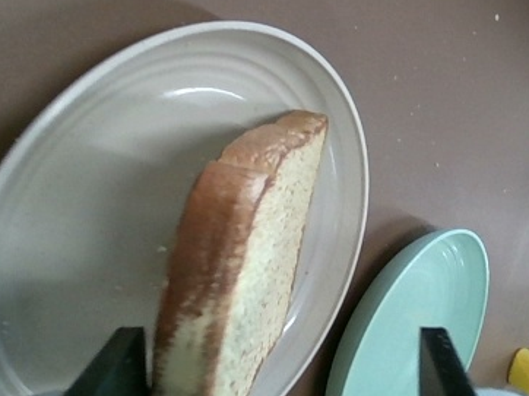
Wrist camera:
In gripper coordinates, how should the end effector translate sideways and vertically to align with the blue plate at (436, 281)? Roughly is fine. Go 10 cm to the right and 7 cm down.
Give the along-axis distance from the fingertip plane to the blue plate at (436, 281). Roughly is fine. That'd be 26 cm.
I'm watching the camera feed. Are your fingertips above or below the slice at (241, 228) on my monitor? In the photo, the fingertips are below the slice at (241, 228).
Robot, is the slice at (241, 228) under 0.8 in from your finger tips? no
